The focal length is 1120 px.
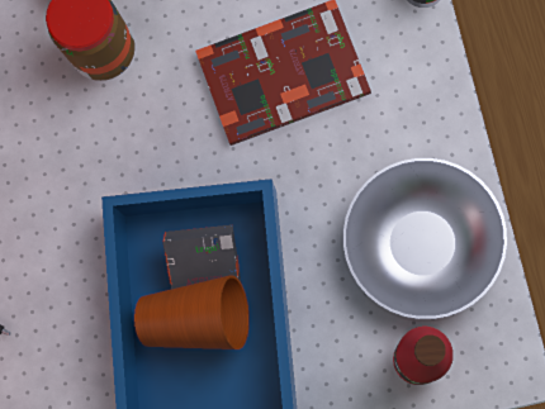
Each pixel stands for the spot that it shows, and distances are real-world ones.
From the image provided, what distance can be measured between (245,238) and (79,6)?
335mm

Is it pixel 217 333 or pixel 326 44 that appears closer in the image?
pixel 217 333

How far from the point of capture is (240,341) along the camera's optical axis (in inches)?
51.12

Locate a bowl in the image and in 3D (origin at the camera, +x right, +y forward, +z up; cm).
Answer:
[425, 238], at (18.4, 134.8, -4.1)

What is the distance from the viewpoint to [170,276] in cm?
132.3

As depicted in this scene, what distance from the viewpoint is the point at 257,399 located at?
52.36 inches

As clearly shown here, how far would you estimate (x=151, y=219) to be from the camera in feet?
4.52

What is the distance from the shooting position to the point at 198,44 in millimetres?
1417

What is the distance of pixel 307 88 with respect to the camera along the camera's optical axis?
1.38m

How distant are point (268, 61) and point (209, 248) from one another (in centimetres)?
25.3

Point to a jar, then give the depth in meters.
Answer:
(90, 32), 1.296 meters

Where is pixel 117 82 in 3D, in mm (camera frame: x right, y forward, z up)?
(-195, 1416, 153)

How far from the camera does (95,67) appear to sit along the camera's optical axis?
1360 mm

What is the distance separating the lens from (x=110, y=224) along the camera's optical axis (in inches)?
51.48

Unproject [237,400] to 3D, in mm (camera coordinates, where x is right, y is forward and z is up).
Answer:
(-41, 1332, -233)

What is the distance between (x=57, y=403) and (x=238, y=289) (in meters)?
0.26

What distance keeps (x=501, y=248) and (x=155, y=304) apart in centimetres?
40.4

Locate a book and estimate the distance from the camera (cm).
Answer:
(283, 72), 138.8 cm
